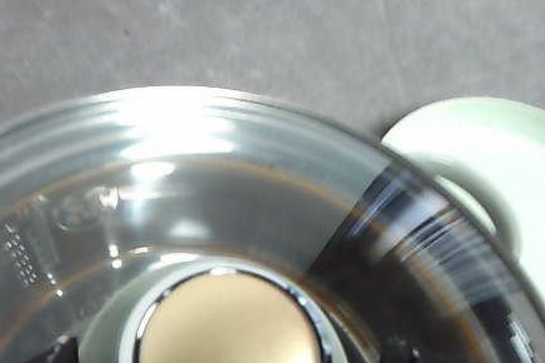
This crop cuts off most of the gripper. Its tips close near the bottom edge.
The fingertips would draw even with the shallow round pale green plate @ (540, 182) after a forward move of 0.278 m.
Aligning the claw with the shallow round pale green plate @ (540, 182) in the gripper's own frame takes 0.218 m right and 0.031 m down.
